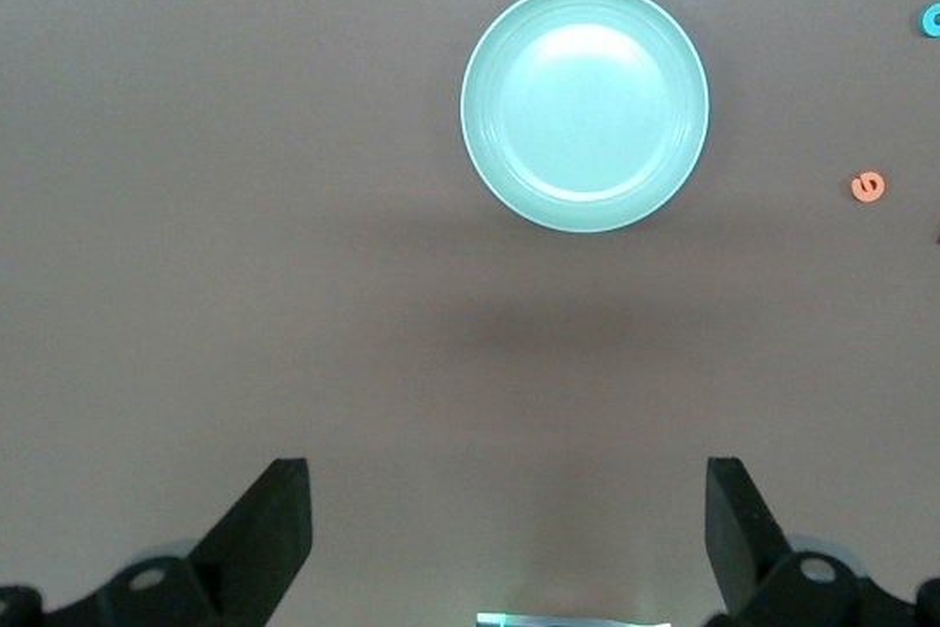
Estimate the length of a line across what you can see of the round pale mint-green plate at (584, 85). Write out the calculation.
Real span ≈ 19.6 cm
Opposite edges: (461, 107), (707, 107)
Span in the image = 707 − 461 = 246 px
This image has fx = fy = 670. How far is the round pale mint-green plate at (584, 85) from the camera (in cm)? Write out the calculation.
Distance from the camera = focal length × real span / span in the image = 670 × 19.6 / 246 = 53.4 cm
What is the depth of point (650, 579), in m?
0.646
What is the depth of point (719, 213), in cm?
57.2
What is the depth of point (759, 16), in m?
0.537
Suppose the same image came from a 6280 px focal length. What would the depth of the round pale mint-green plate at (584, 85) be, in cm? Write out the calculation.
Distance from the camera = focal length × real span / span in the image = 6280 × 19.6 / 246 = 500.4 cm
